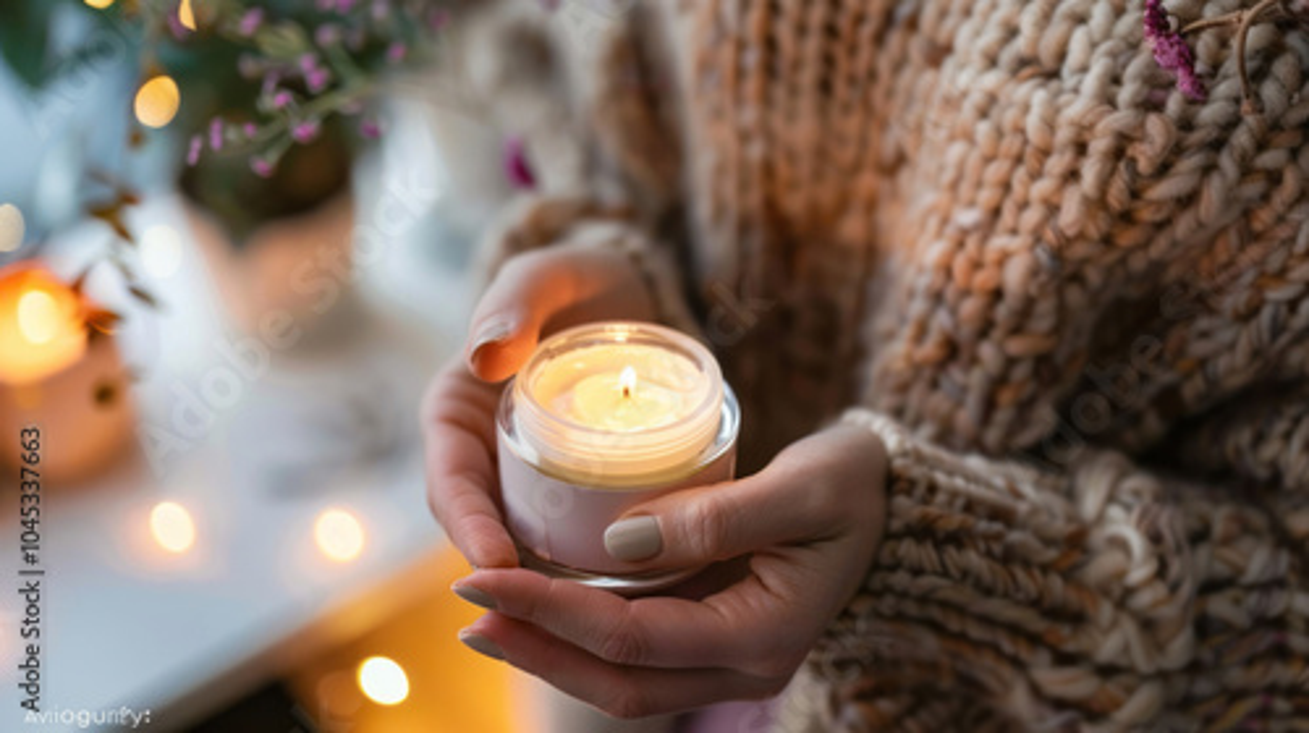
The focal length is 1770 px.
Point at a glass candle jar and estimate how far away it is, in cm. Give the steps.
Position in the image: (608, 438)
Edges: (522, 548), (692, 339)
Apparent size = √((692 − 522)² + (548 − 339)²) = 269 px
Physical size ≈ 7.5 cm
Distance = focal length × physical size ÷ apparent size = 1770 × 7.5 ÷ 269 = 49.3 cm
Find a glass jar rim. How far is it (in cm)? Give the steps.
Position in the image: (608, 339)
Edges: (514, 380), (718, 367)
Apparent size = √((718 − 514)² + (380 − 367)²) = 204 px
Physical size ≈ 6.0 cm
Distance = focal length × physical size ÷ apparent size = 1770 × 6.0 ÷ 204 = 52.1 cm
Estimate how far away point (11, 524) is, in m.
0.544
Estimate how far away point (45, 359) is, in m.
0.625
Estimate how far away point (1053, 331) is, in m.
0.564
